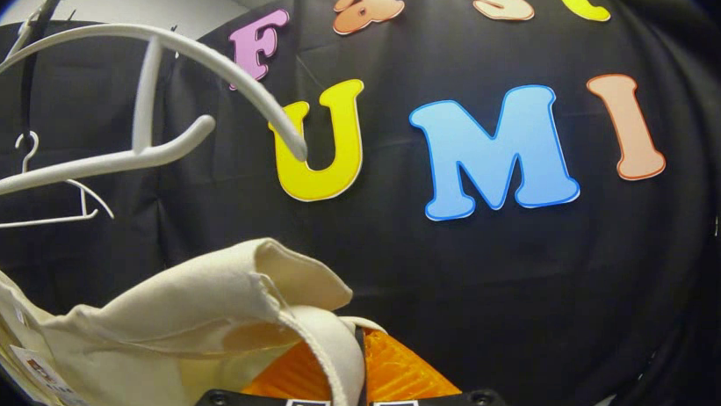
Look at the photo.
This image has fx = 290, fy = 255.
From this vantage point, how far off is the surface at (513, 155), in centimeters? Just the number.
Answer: 53.2
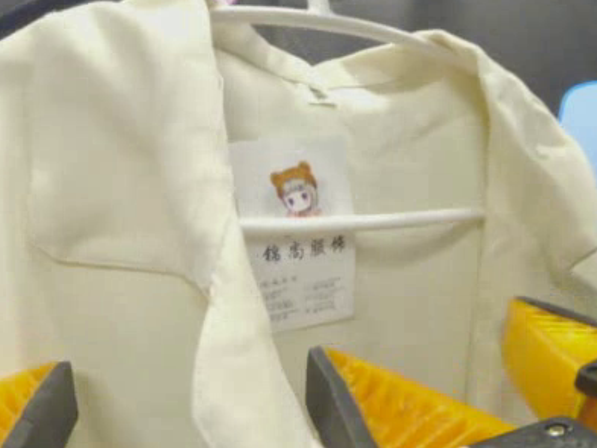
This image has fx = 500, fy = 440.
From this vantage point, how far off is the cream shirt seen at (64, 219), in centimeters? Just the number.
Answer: 15.5
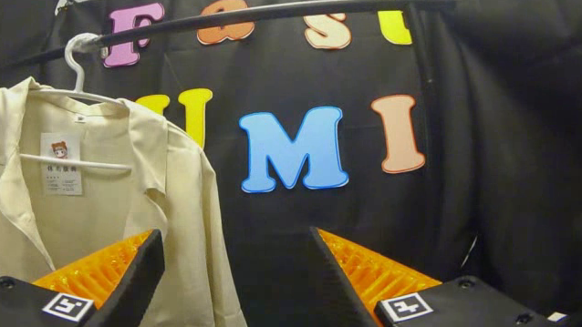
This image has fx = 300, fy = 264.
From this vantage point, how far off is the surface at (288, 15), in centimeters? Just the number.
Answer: 27.2
